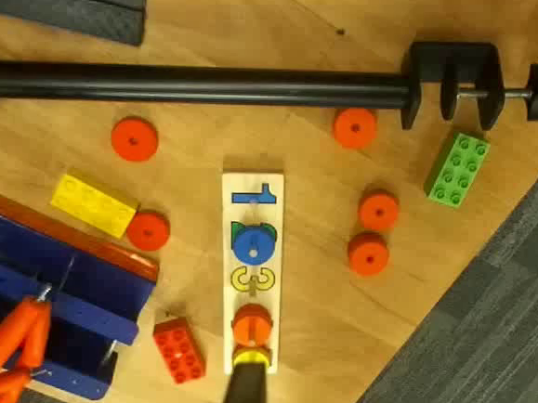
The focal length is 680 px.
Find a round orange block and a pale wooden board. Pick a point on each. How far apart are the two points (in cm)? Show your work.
Round orange block: at (354, 128), depth ~ 57.9 cm
Pale wooden board: at (251, 214), depth ~ 60.7 cm
Difference across the image ~ 11.4 cm
Depth difference = 60.7 - 57.9 = 2.8 cm
Distance = sqrt(difference across the image**2 + depth difference**2) = sqrt(11.4**2 + 2.8**2) = 11.7 cm
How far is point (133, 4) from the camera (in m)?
0.514
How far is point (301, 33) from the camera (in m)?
0.544
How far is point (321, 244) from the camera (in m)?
0.643
